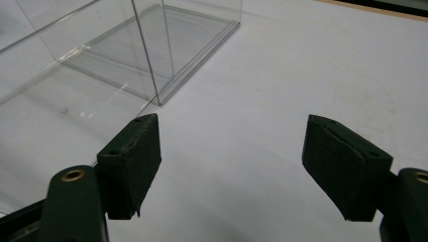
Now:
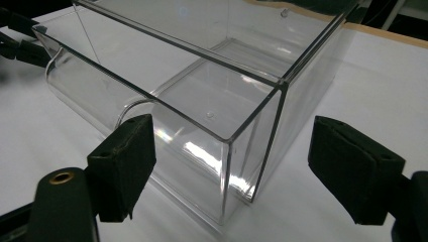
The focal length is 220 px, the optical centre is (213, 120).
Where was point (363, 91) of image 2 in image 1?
[263, 32]
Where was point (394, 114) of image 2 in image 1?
[282, 45]
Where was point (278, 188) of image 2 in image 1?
[184, 97]
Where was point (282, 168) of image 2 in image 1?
[189, 85]
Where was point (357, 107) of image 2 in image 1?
[256, 42]
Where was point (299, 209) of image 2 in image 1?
[198, 107]
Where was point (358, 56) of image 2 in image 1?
[265, 9]
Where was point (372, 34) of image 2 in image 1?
out of view
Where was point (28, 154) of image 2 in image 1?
out of view
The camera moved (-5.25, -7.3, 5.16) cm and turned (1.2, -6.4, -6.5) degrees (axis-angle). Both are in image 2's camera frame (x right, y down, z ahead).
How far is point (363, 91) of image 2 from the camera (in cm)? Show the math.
Match in image 1: (263, 32)
Lens distortion: small
With the camera's turn undone = (263, 32) rotated by (-1.2, 6.4, 6.5) degrees = (299, 42)
Parallax in x = 299 - 363 = -64 px
Pixels from centre = 299 - 213 = 86 px
Depth = (focal length * move right - pixels from centre * move ahead) / parallax = (220 * (-5.25) - 86 * 5.16) / (-64) = (-1155 - 443.76) / (-64) = -1598.76 / (-64) = 25.0 cm
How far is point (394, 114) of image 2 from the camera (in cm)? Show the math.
Match in image 1: (282, 45)
Lens distortion: small
With the camera's turn undone = (282, 45) rotated by (-1.2, 6.4, 6.5) degrees = (318, 57)
Parallax in x = 318 - 394 = -76 px
Pixels from centre = 318 - 213 = 105 px
Depth = (focal length * move right - pixels from centre * move ahead) / parallax = (220 * (-5.25) - 105 * 5.16) / (-76) = (-1155 - 541.8) / (-76) = -1696.8 / (-76) = 22.3 cm
